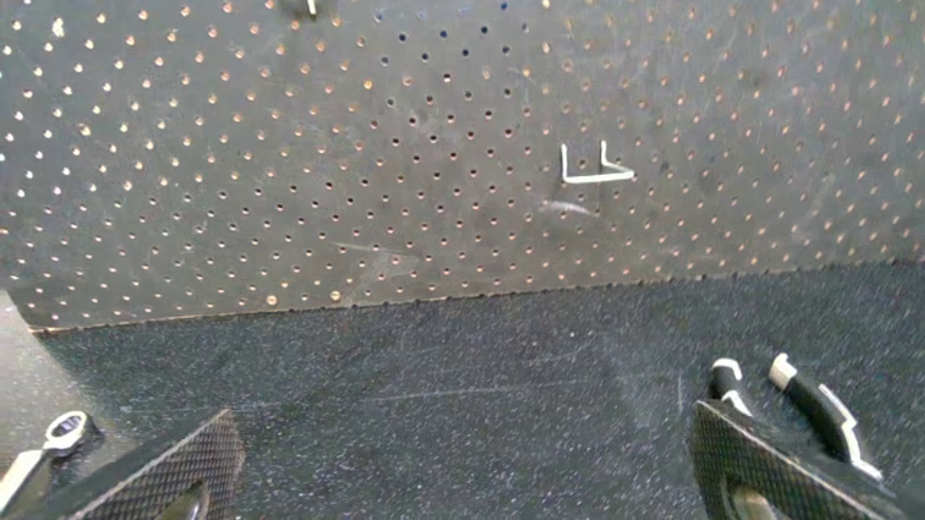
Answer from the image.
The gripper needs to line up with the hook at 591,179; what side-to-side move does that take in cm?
right by 8.1 centimeters
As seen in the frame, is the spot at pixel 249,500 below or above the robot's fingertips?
below
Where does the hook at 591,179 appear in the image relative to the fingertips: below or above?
above
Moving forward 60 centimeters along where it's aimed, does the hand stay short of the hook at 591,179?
nope
